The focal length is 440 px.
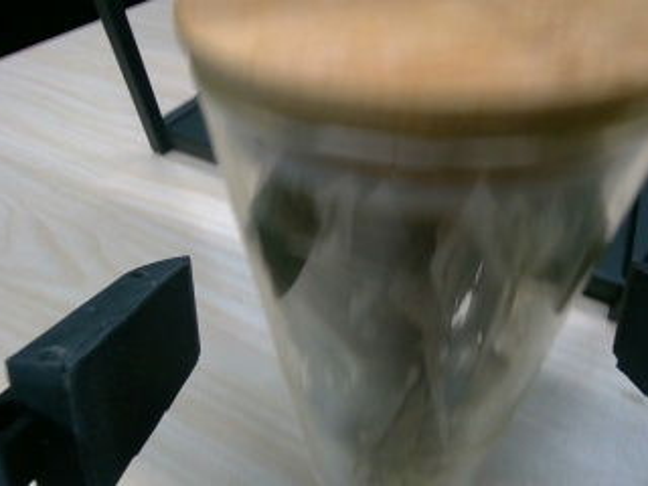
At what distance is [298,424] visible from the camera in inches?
6.78

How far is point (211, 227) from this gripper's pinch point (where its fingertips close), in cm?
16.4

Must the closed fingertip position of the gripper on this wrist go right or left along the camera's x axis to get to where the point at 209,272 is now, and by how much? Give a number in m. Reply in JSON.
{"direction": "left", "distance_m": 0.077}

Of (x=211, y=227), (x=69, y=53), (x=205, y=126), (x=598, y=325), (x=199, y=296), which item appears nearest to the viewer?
(x=598, y=325)

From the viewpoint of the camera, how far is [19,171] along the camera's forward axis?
1.002 ft

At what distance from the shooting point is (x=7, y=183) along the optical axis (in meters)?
0.297

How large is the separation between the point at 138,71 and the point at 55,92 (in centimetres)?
16.4

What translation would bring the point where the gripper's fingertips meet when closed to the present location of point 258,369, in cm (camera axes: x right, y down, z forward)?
(-4.7, 4.7, 7.9)

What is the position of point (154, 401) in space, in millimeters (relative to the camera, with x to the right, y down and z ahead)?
(-27, 25, 72)

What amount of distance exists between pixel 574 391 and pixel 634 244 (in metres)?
0.078

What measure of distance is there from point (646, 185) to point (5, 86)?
486 millimetres

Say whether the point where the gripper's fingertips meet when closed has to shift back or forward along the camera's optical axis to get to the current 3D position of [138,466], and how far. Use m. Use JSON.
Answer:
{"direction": "forward", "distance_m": 0.056}

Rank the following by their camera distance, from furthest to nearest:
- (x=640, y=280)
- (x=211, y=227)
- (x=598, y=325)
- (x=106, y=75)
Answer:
(x=106, y=75)
(x=211, y=227)
(x=598, y=325)
(x=640, y=280)

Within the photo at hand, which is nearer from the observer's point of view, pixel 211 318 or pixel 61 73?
pixel 211 318

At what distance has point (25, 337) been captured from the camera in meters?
0.213

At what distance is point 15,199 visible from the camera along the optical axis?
0.935ft

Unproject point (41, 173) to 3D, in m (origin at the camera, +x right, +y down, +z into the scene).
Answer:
(-0.182, -0.045, 0.302)

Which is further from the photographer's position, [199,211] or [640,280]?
[199,211]

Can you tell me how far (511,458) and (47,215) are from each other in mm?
274

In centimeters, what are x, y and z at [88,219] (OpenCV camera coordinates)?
(-13.5, -1.3, 26.6)

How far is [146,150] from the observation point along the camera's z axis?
311 millimetres

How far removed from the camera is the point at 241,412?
0.584 feet

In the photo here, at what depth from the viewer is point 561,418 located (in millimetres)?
163

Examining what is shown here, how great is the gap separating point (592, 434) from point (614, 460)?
0.42 inches

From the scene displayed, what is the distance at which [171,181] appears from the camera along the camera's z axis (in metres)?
0.285

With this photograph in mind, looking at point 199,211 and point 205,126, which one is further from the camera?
point 205,126

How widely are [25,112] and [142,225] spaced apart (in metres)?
0.189
